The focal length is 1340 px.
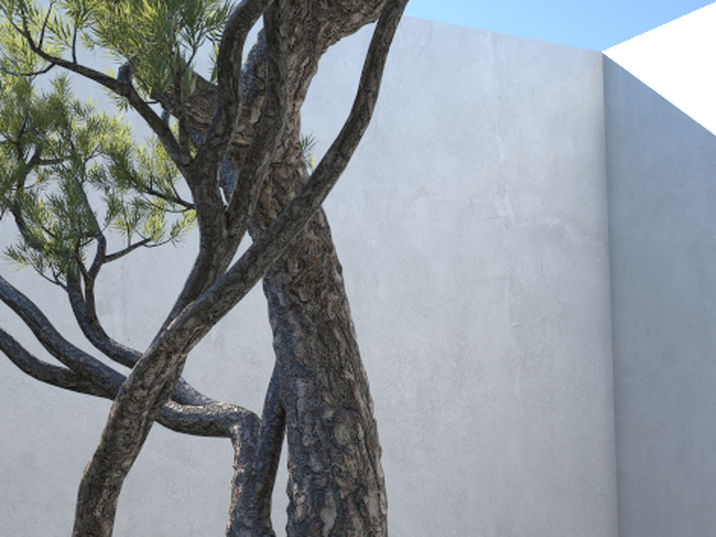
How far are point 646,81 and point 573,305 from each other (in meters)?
1.01

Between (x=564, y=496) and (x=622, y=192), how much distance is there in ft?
4.49

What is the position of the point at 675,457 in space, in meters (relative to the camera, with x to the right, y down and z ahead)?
(1.33, 0.79, 5.63)

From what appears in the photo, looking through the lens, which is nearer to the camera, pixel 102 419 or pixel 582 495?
pixel 102 419

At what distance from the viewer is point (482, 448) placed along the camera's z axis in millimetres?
5578

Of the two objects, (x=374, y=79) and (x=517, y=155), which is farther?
(x=517, y=155)

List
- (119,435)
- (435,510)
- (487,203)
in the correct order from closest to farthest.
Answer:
(119,435) → (435,510) → (487,203)

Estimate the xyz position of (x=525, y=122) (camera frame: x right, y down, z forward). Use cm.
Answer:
(72, -62, 595)

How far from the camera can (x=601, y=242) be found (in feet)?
19.9

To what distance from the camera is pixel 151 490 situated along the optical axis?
15.7 feet

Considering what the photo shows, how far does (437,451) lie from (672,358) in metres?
1.09

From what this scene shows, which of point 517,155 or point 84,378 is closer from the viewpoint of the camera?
point 84,378

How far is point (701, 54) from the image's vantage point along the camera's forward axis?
571 cm

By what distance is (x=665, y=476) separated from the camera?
567 centimetres

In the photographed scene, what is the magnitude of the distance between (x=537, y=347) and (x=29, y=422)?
226 centimetres

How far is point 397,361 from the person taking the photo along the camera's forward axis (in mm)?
5426

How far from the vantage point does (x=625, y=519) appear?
5.86m

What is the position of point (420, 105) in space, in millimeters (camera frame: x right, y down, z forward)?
(255, -664, 5675)

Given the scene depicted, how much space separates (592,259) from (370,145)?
3.96ft

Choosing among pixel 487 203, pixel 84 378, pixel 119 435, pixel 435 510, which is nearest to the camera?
pixel 119 435

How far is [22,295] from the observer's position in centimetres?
217

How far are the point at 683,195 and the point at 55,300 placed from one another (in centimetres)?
266

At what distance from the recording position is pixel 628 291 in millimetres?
5964
